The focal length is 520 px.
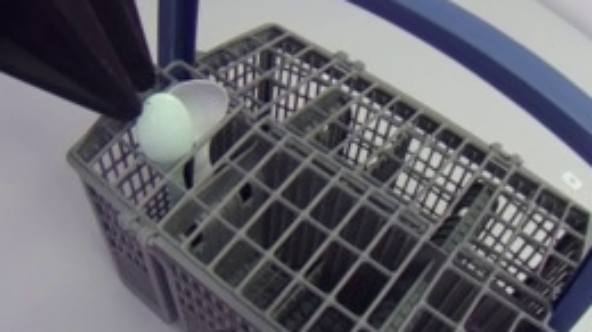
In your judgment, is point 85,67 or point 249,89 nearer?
point 85,67

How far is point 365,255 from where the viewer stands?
199mm

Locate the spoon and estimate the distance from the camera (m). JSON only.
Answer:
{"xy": [178, 121], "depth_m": 0.205}

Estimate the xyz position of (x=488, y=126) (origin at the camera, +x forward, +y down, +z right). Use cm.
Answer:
(44.5, -3.8, 17.2)

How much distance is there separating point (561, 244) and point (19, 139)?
0.397 meters

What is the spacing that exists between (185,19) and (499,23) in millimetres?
459

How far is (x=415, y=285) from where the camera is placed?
0.196 m

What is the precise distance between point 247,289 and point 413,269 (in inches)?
2.71

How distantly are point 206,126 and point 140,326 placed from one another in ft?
0.485

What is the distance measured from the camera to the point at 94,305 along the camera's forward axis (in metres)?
0.303

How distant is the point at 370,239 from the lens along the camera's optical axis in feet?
0.707

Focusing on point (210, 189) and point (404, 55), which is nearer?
point (210, 189)

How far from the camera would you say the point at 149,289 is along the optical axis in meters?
0.277

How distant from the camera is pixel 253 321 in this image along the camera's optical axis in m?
0.184

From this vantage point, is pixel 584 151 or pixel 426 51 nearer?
pixel 584 151

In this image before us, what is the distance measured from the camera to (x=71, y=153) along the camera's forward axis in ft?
0.733

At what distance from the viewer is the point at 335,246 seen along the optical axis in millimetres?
207

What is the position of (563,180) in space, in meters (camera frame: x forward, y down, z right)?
(0.410, 0.010, 0.233)
